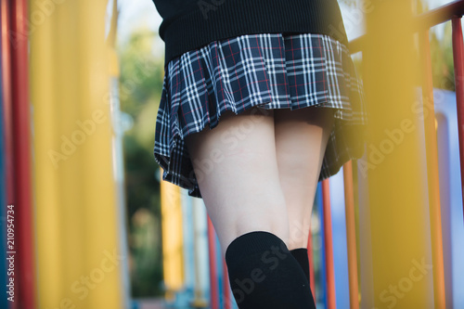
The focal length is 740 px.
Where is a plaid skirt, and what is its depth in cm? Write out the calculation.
Position in the image: (258, 87)
Edge pixels: (158, 109), (360, 80)
Apparent size = sqrt((360 - 158)**2 + (109 - 80)**2) = 204 px
Physical size ~ 39.4 cm
Distance = focal length * physical size / apparent size = 740 * 39.4 / 204 = 142.9 cm
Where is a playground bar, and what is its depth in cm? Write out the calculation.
Position in the image: (433, 169)
Edge pixels: (425, 30), (439, 305)
Apparent size = sqrt((439 - 425)**2 + (305 - 30)**2) = 275 px
Physical size ~ 67.5 cm
Distance = focal length * physical size / apparent size = 740 * 67.5 / 275 = 181.6 cm
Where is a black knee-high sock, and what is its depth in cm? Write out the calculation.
Position in the image: (265, 274)
Edge pixels: (231, 242), (310, 308)
Apparent size = sqrt((310 - 231)**2 + (308 - 242)**2) = 103 px
Physical size ~ 17.8 cm
Distance = focal length * physical size / apparent size = 740 * 17.8 / 103 = 127.9 cm
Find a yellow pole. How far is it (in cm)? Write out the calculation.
Position in the image: (172, 238)
Edge pixels: (161, 168), (173, 300)
Apparent size = sqrt((173 - 161)**2 + (300 - 168)**2) = 133 px
Physical size ~ 64.9 cm
Distance = focal length * physical size / apparent size = 740 * 64.9 / 133 = 361.1 cm
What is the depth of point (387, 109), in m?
1.462
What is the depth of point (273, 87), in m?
1.394
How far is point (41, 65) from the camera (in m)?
1.946
